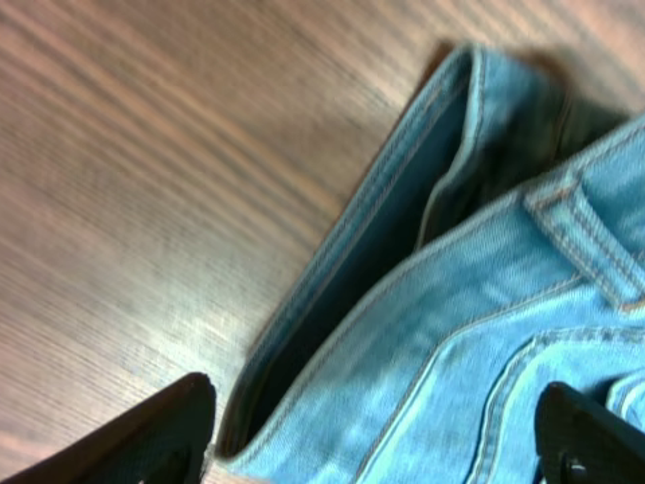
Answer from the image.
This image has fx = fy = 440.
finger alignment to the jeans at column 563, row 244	2.0 inches right / 0.8 inches up
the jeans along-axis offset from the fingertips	1.5 inches
